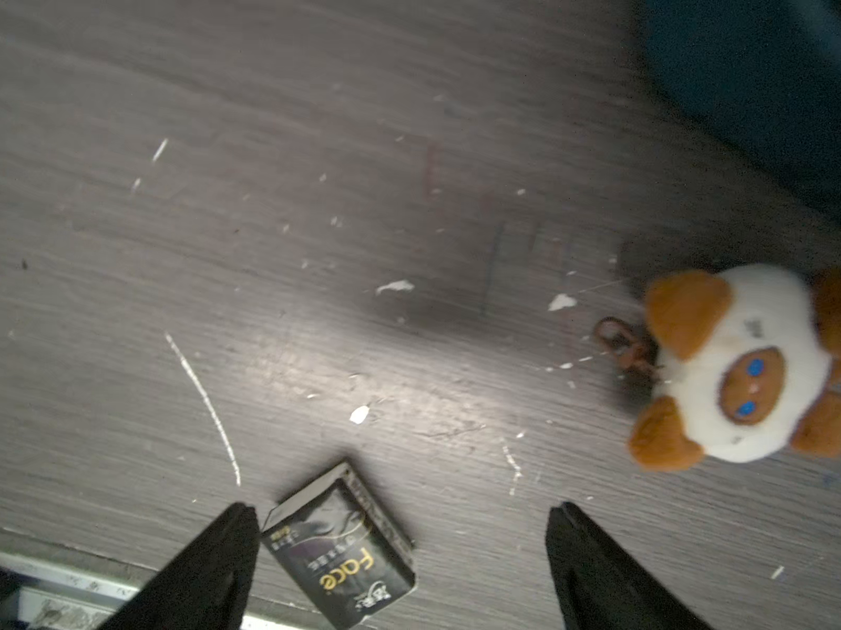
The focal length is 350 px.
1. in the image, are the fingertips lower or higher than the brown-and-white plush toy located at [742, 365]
Lower
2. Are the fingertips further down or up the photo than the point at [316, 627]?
Up
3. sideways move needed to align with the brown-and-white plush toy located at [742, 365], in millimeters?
Right: 113 mm
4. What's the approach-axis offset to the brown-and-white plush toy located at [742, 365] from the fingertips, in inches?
~1.6 in
